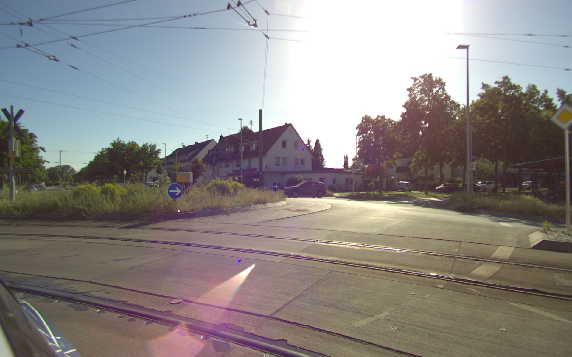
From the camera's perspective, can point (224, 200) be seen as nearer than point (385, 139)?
Yes

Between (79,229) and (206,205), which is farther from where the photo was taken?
(206,205)

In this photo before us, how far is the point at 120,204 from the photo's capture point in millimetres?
11590

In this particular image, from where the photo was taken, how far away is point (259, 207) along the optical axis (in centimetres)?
1317

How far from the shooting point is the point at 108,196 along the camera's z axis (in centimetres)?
1287

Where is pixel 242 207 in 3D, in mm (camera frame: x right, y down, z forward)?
(-1665, 1232, 12535)

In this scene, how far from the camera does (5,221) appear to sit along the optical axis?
34.7 feet

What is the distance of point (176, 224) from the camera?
31.1 feet

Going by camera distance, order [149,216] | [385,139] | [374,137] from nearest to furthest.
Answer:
1. [149,216]
2. [374,137]
3. [385,139]

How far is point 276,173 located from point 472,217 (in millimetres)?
37059

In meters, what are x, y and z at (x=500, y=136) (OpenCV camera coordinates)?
(23.69, -4.33, 32.14)

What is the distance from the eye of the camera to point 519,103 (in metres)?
33.0

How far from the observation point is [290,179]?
4264cm

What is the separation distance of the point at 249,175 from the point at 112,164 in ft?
137

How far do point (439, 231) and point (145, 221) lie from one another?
353 inches

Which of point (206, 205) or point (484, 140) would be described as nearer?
point (206, 205)

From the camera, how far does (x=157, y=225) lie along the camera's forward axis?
30.6 feet

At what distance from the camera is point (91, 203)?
11.6 metres

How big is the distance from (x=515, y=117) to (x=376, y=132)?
48.9 feet

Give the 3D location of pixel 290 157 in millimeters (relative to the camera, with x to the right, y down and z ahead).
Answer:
(1520, -3192, 48564)

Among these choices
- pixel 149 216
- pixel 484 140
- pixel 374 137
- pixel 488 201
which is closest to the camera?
pixel 149 216

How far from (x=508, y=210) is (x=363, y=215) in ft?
21.8

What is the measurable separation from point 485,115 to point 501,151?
5791 mm
